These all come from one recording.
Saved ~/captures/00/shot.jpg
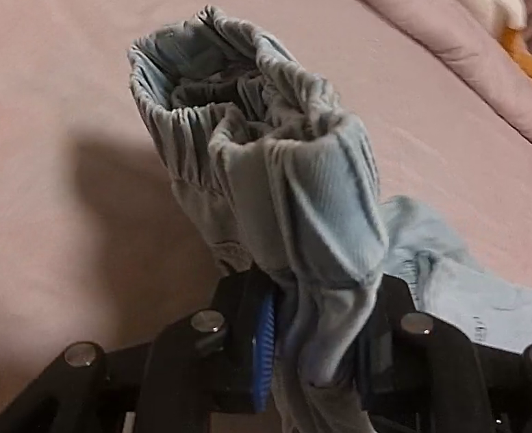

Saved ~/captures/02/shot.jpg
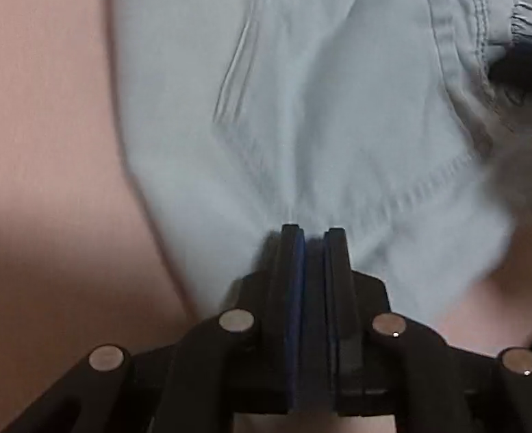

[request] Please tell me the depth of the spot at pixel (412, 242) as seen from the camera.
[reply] I'd estimate 146 mm.
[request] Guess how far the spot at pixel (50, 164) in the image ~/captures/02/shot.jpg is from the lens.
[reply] It's roughly 132 mm from the lens.
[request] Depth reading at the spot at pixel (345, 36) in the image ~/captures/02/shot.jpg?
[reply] The spot at pixel (345, 36) in the image ~/captures/02/shot.jpg sits about 152 mm away.
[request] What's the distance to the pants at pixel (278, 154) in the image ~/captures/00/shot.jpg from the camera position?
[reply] Around 77 mm.
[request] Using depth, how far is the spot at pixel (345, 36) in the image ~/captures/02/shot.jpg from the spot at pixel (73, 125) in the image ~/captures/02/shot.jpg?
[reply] approx 111 mm
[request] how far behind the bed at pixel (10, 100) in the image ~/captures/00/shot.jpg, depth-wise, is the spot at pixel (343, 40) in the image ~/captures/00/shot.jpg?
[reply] It's 250 mm deeper.
